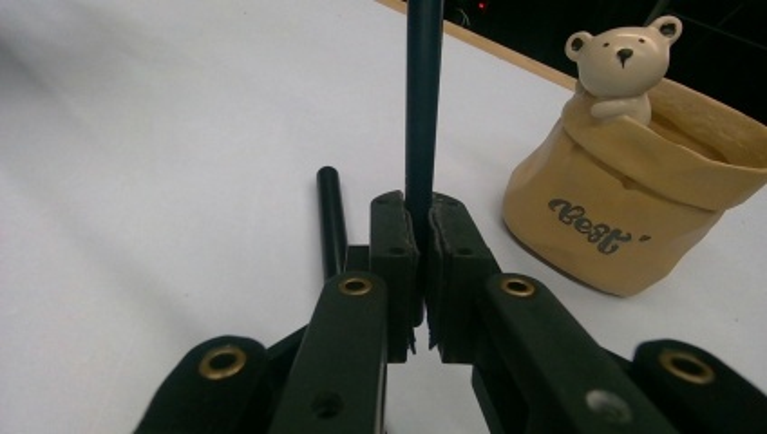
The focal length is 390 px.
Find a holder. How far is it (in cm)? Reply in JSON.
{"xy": [634, 212], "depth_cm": 15.1}
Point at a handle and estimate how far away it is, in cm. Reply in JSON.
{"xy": [422, 109], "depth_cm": 7.5}
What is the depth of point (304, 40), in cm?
32.6
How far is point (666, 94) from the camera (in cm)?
18.0
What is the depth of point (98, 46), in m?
0.260
